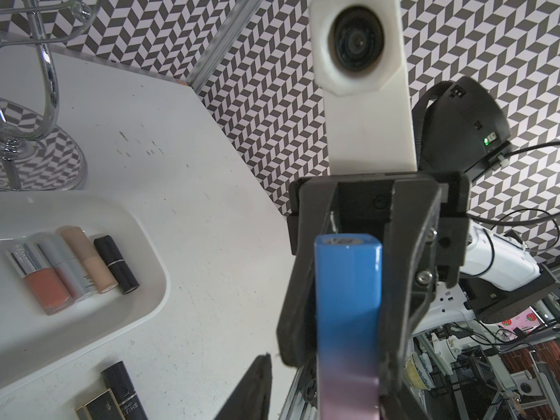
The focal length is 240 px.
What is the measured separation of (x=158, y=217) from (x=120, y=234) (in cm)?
9.0

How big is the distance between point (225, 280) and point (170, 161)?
0.899 feet

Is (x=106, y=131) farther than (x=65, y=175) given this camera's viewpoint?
Yes

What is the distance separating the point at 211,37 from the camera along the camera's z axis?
70.2 cm

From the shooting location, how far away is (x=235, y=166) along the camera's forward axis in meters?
0.732

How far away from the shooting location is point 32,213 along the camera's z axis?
11.99 inches

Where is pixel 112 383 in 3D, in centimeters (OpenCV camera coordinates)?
(-18.4, 18.1, 27.6)

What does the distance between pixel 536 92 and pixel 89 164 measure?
892 mm

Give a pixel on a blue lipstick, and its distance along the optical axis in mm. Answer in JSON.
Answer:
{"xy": [347, 291], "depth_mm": 77}

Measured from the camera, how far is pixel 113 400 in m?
0.263

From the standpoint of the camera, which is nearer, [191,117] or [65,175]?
[65,175]

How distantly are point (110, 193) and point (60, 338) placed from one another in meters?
0.207

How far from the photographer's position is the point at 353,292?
77 millimetres

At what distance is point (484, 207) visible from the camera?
562mm

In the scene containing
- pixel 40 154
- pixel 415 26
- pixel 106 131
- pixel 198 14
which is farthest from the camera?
pixel 198 14

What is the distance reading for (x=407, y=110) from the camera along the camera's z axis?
0.389 ft

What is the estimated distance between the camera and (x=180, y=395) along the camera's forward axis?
32.1 cm

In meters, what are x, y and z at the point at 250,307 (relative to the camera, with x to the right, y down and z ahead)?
(-0.056, 0.189, 0.482)
